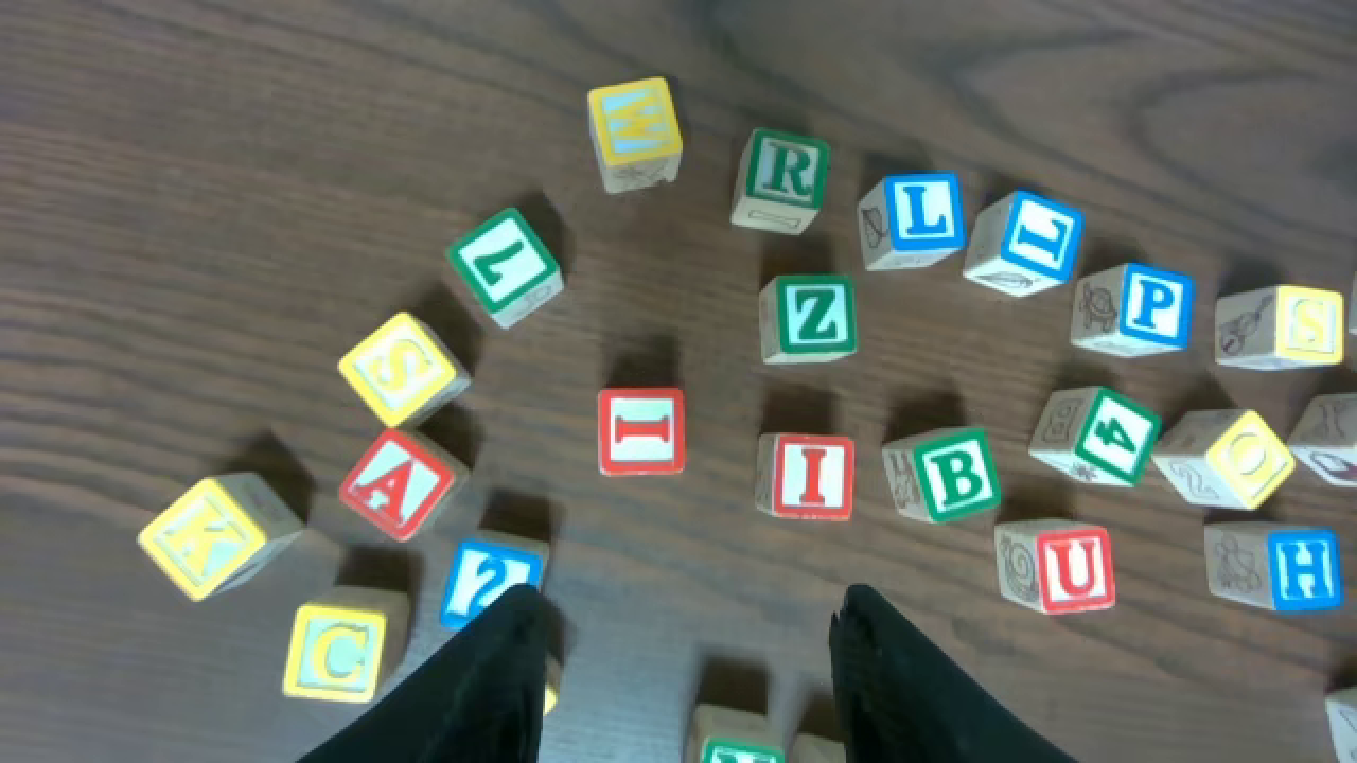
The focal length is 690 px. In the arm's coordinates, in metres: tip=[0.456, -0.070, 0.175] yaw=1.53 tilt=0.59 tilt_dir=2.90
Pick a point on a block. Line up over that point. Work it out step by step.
Block: at (227, 526)
Going straight down, the gripper lands at: (620, 520)
Offset right in the picture: about -0.132 m
Offset up in the picture: about 0.001 m
Picture right, in the arm's axes = (cos(yaw), sin(yaw)) = (cos(1.53), sin(1.53)) = (0.041, 0.999)
Picture up, in the arm's axes = (-sin(yaw), cos(yaw)) = (-0.999, 0.041)
Move = offset right * picture right + offset up * picture up = -0.132 * (0.041, 0.999) + 0.001 * (-0.999, 0.041) = (-0.006, -0.132) m
Goal = tip + move = (0.456, -0.070) + (-0.006, -0.132) = (0.450, -0.202) m
Length of the move = sqrt((-0.006)^2 + (-0.132)^2) = 0.132 m
Lined up before the move (within 0.02 m)? 0.132 >= 0.02, so no
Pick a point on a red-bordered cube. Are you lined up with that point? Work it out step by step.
Red-bordered cube: at (643, 448)
Going straight down, the gripper lands at: (620, 520)
Offset right in the picture: about 0.006 m
Offset up in the picture: about 0.028 m
Picture right, in the arm's axes = (cos(yaw), sin(yaw)) = (cos(1.53), sin(1.53)) = (0.041, 0.999)
Picture up, in the arm's axes = (-sin(yaw), cos(yaw)) = (-0.999, 0.041)
Move = offset right * picture right + offset up * picture up = 0.006 * (0.041, 0.999) + 0.028 * (-0.999, 0.041) = (-0.028, 0.007) m
Goal = tip + move = (0.456, -0.070) + (-0.028, 0.007) = (0.428, -0.063) m
Length of the move = sqrt((-0.028)^2 + 0.007^2) = 0.029 m
Lined up (within 0.02 m)? 0.029 >= 0.02, so no
